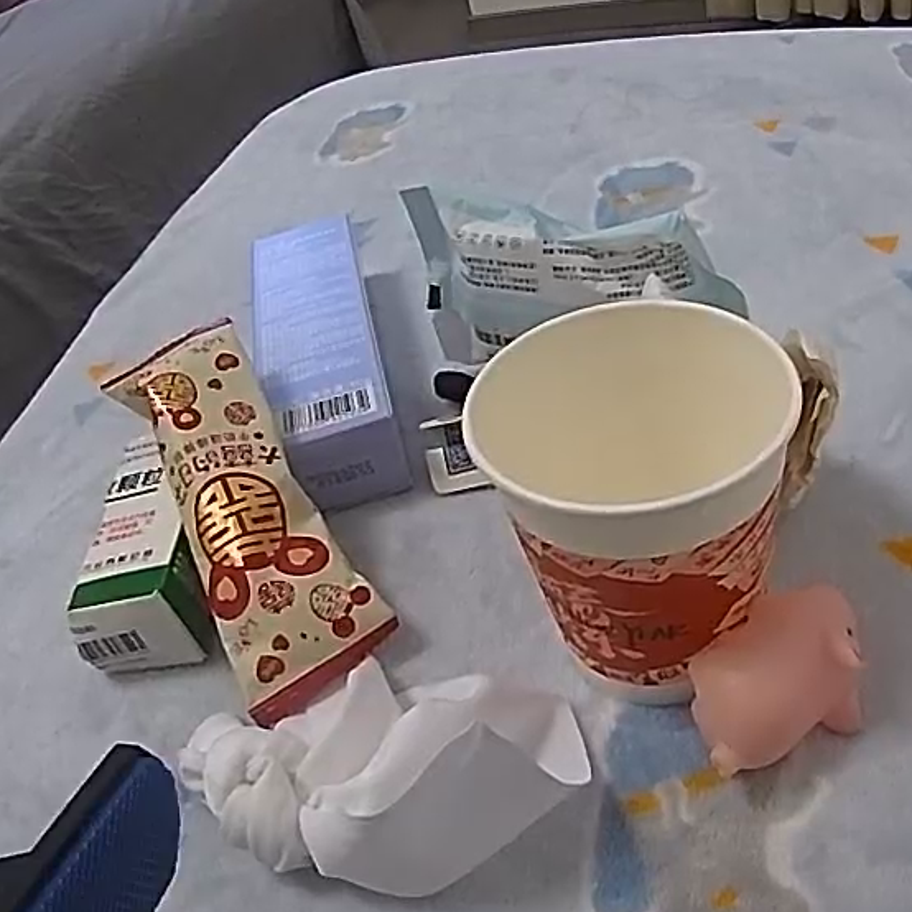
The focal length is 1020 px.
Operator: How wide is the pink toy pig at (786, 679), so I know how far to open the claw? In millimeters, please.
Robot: Around 41 millimeters
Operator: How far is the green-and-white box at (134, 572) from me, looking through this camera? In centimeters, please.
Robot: Around 27.1 centimeters
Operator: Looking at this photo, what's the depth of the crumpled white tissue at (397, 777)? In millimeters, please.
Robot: Around 215 millimeters
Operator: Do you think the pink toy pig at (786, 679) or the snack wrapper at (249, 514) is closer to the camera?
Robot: The pink toy pig
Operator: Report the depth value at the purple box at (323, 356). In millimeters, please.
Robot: Around 330 millimeters
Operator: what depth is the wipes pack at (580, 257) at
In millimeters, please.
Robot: Around 304 millimeters
